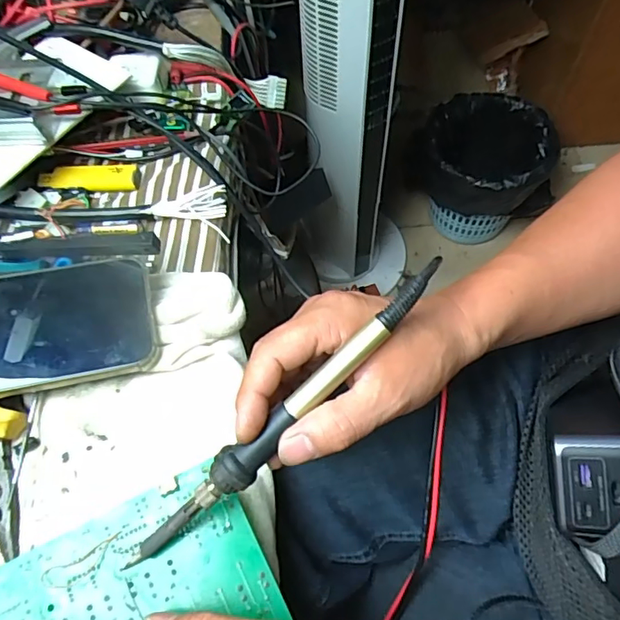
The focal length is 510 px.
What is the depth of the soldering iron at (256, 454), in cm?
26.6
